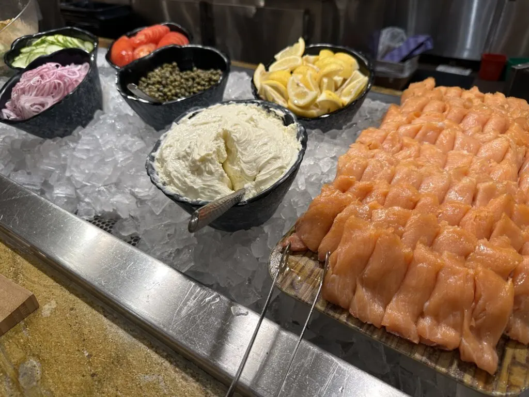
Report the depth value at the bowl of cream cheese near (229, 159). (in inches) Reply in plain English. Somewhere near 22.0 inches.
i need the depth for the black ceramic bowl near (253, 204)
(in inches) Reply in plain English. The camera is 20.6 inches from the black ceramic bowl near (253, 204).
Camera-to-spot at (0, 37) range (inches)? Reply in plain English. 33.5 inches, roughly.
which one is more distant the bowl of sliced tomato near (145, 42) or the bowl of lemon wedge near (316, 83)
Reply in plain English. The bowl of sliced tomato is the more distant one.
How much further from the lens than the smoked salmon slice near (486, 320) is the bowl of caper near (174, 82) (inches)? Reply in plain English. 11.2 inches farther.
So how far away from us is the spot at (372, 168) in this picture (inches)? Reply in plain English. Roughly 21.9 inches.
